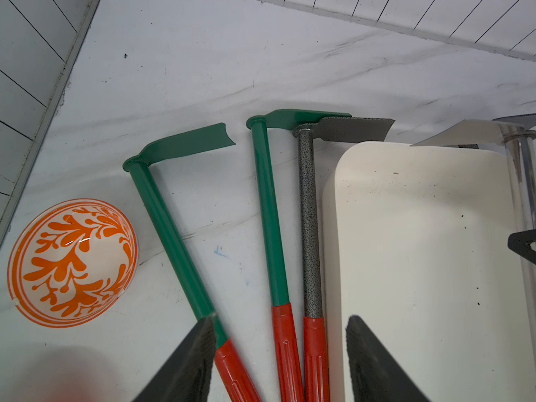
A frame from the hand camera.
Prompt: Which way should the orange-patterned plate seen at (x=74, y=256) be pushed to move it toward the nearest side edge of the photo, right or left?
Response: left

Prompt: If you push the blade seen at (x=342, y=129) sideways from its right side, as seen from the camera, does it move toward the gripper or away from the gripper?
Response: toward the gripper

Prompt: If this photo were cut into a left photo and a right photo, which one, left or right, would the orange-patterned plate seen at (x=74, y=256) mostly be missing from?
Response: right

